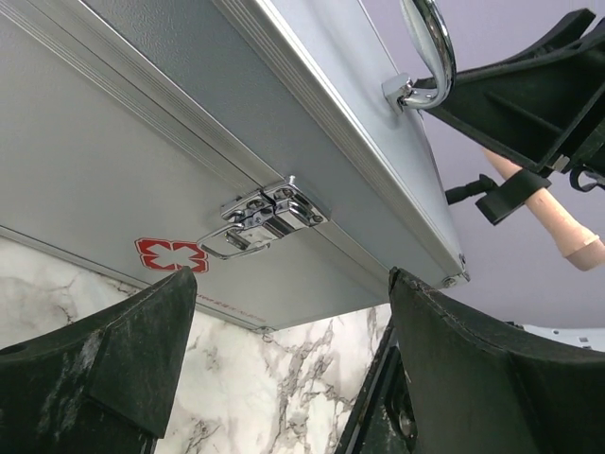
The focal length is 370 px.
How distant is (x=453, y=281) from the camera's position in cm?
21.6

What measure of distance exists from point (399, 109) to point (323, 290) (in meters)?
0.111

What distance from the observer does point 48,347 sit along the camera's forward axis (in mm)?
74

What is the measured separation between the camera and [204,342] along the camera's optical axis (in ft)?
0.798

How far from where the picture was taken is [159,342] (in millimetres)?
113

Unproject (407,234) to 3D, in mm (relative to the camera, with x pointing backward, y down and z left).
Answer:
(-172, 1, -48)

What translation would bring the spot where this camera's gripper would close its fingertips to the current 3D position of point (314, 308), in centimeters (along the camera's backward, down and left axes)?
(-10.0, 3.3, -1.3)

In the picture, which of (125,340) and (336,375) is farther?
(336,375)

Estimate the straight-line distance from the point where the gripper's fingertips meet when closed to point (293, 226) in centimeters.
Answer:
2.1

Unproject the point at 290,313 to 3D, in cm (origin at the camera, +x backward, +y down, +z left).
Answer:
(-25.5, 5.6, 1.0)

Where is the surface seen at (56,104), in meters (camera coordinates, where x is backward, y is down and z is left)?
(-0.108, -0.037, 0.073)

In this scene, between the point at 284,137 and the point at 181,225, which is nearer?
the point at 284,137

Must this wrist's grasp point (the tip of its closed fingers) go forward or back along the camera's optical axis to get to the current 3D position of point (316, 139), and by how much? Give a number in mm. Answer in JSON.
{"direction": "back", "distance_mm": 28}

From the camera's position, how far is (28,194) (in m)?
0.142

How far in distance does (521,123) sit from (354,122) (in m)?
0.150

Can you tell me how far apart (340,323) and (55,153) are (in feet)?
1.104

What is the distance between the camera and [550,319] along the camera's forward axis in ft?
2.315

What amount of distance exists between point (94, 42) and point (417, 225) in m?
0.135

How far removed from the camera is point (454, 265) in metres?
0.200

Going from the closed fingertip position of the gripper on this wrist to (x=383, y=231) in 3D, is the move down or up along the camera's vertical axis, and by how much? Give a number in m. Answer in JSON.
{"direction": "up", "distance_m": 0.019}

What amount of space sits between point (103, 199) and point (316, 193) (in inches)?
3.30

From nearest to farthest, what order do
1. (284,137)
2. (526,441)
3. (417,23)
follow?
1. (526,441)
2. (284,137)
3. (417,23)

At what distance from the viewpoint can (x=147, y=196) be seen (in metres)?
0.144

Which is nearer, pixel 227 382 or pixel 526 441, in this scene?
pixel 526 441

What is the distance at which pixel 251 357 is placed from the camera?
0.903 ft

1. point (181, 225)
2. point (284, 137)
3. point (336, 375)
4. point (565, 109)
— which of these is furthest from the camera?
point (336, 375)

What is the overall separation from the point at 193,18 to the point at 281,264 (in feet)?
0.414
